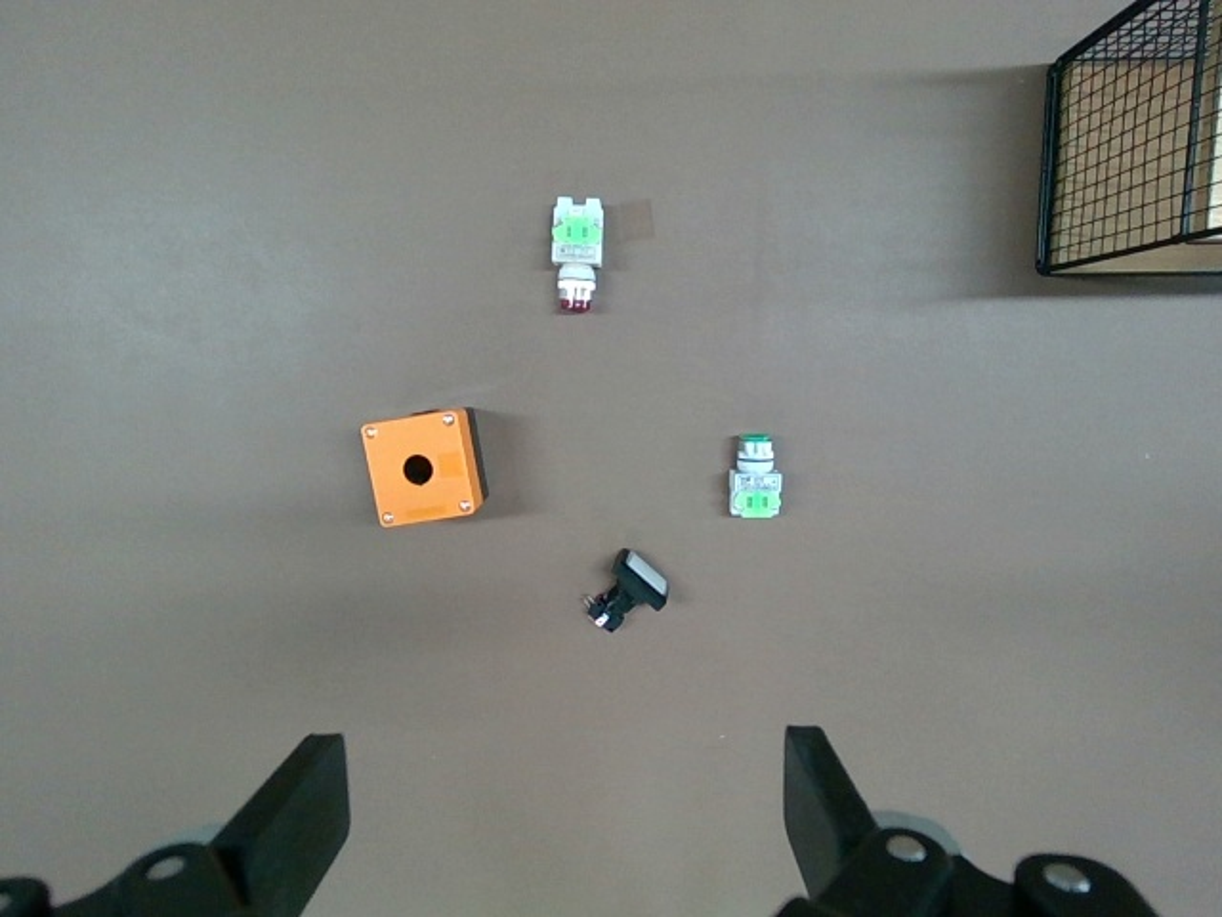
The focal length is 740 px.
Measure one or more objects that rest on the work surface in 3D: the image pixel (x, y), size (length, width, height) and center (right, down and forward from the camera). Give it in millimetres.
small black device: [636, 581], [66, 48, 30], [11, 110, 596] mm

